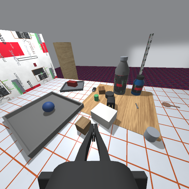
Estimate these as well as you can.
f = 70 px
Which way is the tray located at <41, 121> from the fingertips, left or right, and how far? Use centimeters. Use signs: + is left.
19.4
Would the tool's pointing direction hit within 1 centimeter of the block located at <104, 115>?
No.
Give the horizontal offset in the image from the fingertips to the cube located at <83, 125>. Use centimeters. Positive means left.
3.1
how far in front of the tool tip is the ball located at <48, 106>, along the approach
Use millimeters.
118
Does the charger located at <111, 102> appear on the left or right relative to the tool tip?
right
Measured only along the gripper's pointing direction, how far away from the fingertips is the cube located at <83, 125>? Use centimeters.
4.3
